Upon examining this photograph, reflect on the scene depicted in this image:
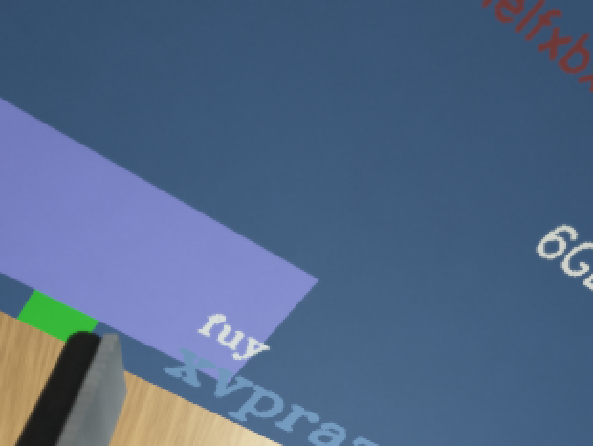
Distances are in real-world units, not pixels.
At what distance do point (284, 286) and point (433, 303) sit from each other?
3.5cm

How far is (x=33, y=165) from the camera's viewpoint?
13.9 cm

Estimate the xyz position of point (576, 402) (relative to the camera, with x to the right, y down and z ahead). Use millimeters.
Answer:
(71, 46, 171)

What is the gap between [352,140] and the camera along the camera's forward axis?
0.438 feet

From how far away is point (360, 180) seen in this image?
138 millimetres

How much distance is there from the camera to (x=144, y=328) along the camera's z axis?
0.530 ft

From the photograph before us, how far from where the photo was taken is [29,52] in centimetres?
12.6

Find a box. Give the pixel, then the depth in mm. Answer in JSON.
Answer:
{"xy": [385, 140], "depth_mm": 133}

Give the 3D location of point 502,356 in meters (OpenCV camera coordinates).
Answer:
(0.050, 0.032, 0.163)

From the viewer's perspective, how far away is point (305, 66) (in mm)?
125

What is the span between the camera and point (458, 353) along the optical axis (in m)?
0.163

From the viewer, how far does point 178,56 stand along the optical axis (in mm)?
125
